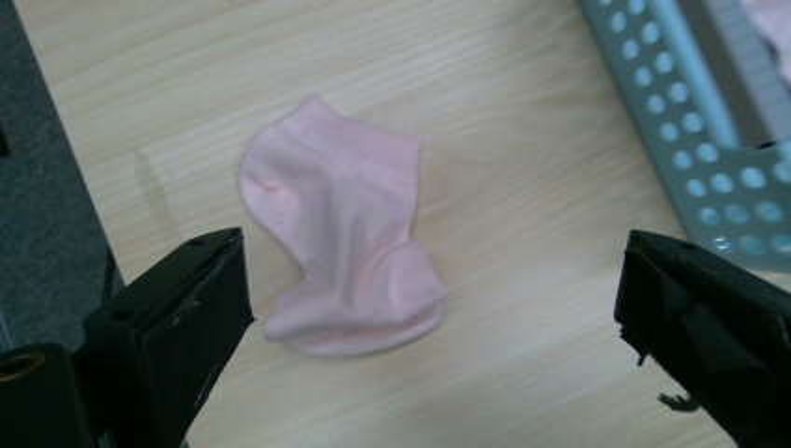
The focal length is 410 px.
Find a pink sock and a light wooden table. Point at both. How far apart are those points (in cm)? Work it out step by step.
Pink sock: pixel (346, 232), depth ≈ 21.3 cm
Light wooden table: pixel (521, 92), depth ≈ 22.0 cm
Difference across the image ≈ 12.2 cm
Depth difference = 22.0 − 21.3 = 0.7 cm
Distance = √(difference across the image² + depth difference²) = √(12.2² + 0.7²) = 12.2 cm
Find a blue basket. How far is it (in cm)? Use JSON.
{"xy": [696, 140], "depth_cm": 18.3}
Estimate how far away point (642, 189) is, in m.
0.219
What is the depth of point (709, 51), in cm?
14.5
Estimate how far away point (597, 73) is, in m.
0.222
